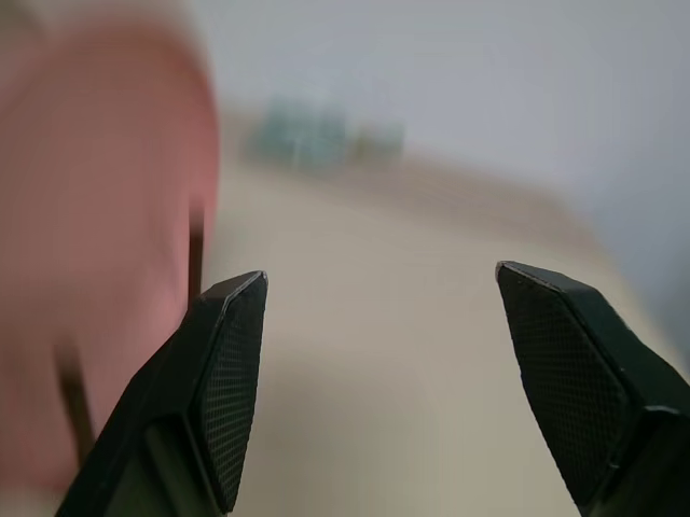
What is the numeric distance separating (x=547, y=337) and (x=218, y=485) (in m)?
0.062

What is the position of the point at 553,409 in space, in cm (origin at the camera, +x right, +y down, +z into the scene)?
(3.8, 2.7, 7.6)

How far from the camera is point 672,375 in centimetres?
6.1

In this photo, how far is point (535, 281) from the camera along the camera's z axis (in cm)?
8.4

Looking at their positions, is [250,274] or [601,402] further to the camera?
[250,274]

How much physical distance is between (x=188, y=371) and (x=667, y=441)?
67 mm

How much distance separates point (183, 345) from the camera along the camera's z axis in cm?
6.7

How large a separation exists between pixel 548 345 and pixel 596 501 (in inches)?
0.98

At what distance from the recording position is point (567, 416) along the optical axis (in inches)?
2.79

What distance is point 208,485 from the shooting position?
2.56 inches

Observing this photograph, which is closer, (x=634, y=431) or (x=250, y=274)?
(x=634, y=431)

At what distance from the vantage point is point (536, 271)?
90mm

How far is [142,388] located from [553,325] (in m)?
0.068

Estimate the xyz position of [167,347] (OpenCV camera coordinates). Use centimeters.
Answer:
(-2.8, 1.4, 6.8)

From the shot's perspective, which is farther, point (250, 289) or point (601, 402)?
point (250, 289)

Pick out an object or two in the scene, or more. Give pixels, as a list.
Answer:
- pink plate [102, 194]

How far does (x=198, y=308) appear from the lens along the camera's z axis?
75mm

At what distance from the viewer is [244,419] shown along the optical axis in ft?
0.258
